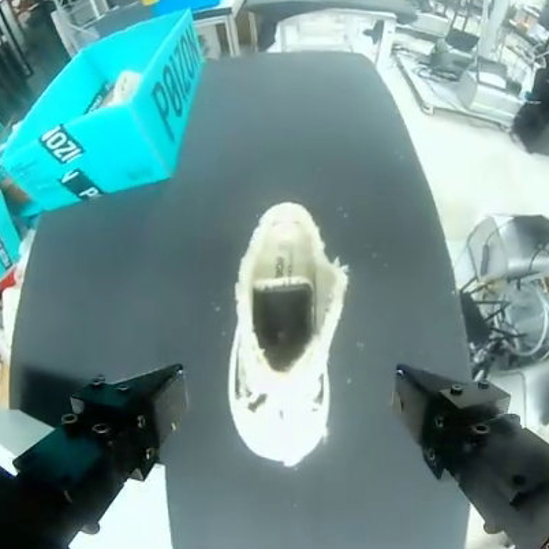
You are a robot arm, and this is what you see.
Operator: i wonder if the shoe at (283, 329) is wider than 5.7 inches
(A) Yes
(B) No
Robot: B
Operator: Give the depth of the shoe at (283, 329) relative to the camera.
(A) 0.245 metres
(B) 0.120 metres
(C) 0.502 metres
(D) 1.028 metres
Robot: A
